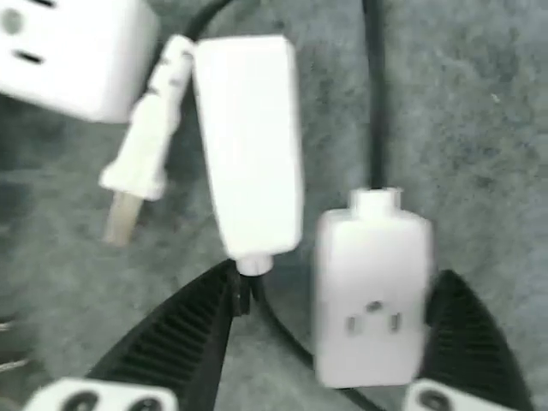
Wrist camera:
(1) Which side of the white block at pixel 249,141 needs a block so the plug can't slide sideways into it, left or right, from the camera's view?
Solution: left
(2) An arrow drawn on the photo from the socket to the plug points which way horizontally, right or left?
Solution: left
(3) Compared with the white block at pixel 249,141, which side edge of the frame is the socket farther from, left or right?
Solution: left
